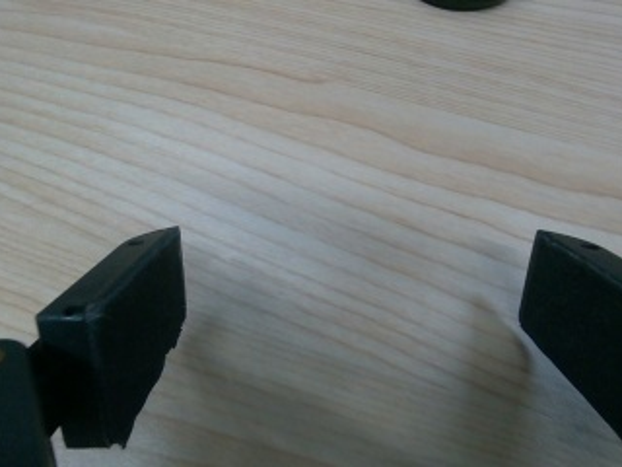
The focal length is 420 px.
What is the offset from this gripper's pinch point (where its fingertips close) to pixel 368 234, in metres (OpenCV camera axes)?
(0.008, -0.006, 0.007)

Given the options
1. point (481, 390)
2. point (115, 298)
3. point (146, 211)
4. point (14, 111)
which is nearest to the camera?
point (115, 298)

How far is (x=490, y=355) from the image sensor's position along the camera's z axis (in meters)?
0.10

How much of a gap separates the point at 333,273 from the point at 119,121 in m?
0.09

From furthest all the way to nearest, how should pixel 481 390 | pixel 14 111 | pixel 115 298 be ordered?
pixel 14 111 → pixel 481 390 → pixel 115 298

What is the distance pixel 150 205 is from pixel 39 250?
0.107 ft

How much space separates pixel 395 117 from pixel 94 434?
12.0 centimetres

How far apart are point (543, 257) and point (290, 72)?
0.349ft

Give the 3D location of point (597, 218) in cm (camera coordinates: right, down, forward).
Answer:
(8.3, -0.4, 12.1)

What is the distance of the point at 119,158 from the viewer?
0.13 metres

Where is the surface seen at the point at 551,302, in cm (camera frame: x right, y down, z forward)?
(4.7, 1.4, 8.3)

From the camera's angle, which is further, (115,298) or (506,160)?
(506,160)

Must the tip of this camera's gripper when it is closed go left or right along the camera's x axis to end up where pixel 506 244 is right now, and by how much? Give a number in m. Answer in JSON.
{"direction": "right", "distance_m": 0.046}

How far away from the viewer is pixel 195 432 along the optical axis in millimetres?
97

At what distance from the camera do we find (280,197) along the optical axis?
126mm

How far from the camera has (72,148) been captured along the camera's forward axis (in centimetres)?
13.6

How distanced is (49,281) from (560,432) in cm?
13.3

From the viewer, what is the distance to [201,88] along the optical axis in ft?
0.49

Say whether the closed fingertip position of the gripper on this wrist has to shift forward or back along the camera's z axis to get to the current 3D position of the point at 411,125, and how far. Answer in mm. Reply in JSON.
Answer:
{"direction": "forward", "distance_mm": 26}

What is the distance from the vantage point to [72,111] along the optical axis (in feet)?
0.47

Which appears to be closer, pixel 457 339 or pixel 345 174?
pixel 457 339

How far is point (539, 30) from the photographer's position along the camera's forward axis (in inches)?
6.34

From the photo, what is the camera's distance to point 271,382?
0.10m

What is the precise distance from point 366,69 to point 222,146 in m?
0.06

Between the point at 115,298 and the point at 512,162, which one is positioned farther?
the point at 512,162

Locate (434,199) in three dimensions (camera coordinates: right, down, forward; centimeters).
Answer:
(3.6, -1.0, 12.5)

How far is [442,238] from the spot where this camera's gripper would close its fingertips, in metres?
0.03
